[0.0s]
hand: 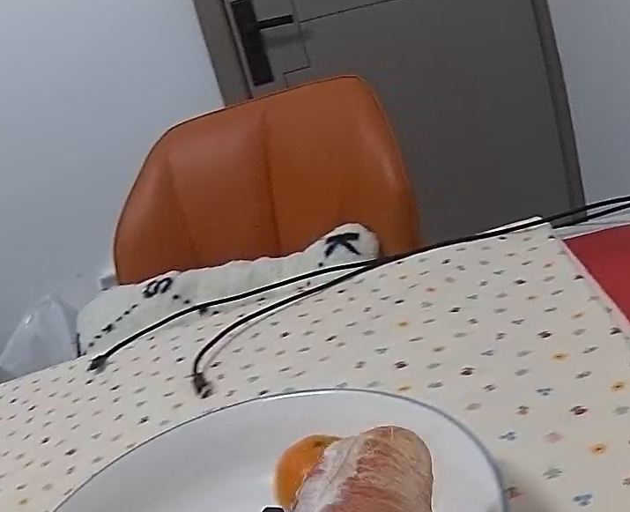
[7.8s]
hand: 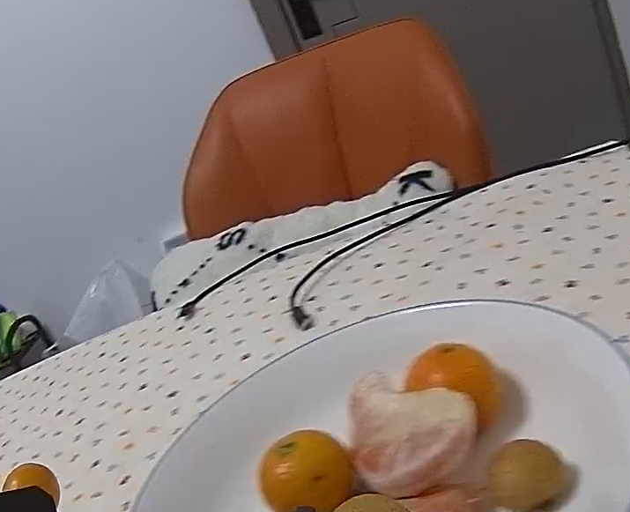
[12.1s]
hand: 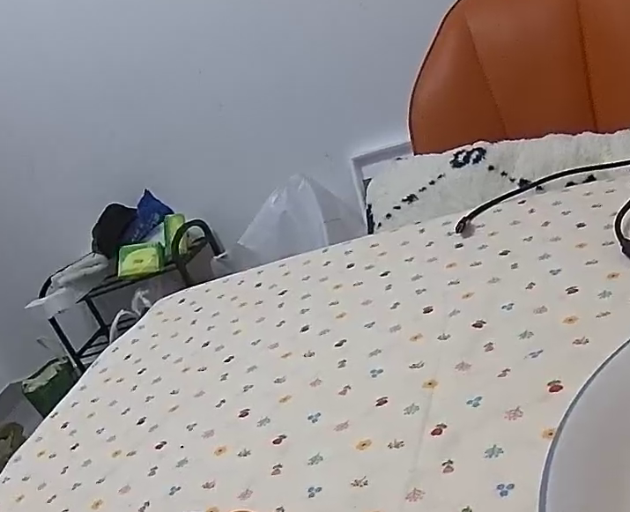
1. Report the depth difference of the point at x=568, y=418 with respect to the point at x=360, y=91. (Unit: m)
-1.54
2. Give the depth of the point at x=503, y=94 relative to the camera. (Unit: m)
0.86
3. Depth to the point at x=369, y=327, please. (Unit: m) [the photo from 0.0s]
0.45
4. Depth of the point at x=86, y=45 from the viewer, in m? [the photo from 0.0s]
1.66
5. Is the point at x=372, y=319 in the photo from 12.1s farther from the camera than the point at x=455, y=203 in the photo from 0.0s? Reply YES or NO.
NO
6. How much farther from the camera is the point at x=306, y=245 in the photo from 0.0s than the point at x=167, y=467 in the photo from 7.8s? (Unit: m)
0.65
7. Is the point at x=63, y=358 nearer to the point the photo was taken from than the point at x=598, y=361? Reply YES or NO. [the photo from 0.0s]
NO
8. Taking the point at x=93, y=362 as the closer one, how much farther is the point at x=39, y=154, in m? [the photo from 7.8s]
1.25
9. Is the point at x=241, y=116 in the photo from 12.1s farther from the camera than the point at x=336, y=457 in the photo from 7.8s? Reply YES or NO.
YES
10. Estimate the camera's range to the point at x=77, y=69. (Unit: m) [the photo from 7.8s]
1.73
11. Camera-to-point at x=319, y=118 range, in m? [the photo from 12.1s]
1.81
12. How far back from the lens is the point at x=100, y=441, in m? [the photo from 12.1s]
0.41
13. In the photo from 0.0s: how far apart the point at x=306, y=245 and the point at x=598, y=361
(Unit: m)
0.63
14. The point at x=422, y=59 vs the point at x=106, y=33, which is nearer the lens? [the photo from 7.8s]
point at x=422, y=59
